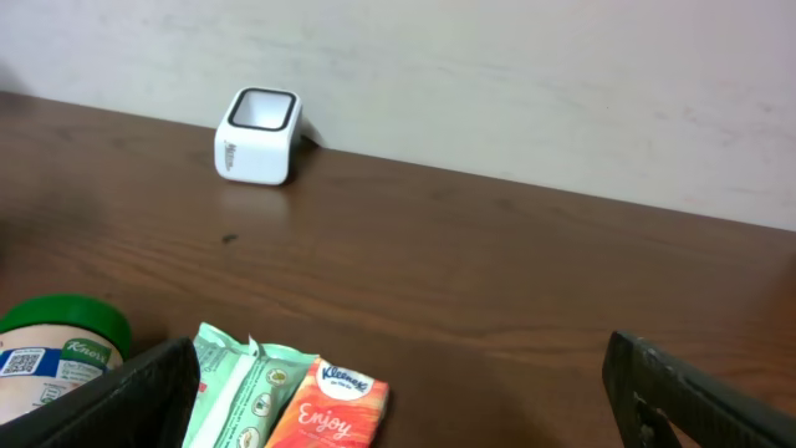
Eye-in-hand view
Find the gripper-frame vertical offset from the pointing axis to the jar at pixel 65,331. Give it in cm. down by 6.7
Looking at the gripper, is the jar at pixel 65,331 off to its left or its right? left
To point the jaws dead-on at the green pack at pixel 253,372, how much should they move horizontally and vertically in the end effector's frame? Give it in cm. left by 8.5 / down by 11.0
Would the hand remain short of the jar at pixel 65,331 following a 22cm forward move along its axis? no
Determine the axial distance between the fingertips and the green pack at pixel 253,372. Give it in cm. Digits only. 10.8
